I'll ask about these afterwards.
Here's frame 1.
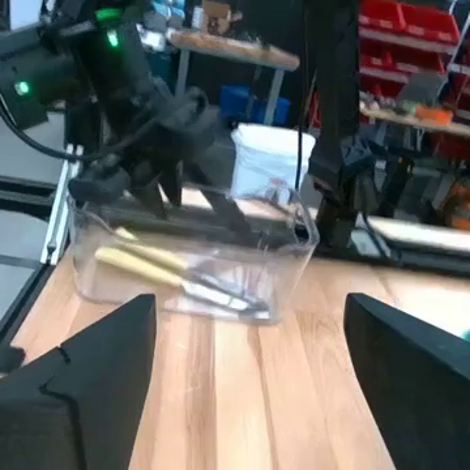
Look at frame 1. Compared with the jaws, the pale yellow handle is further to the left in the image.
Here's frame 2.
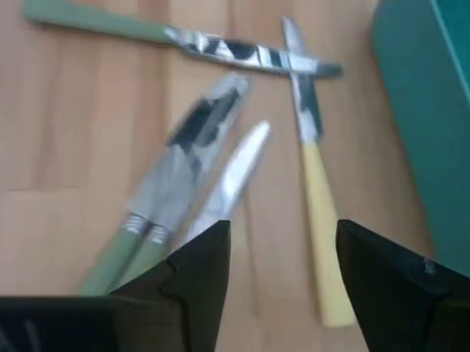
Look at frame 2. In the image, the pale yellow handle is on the right.
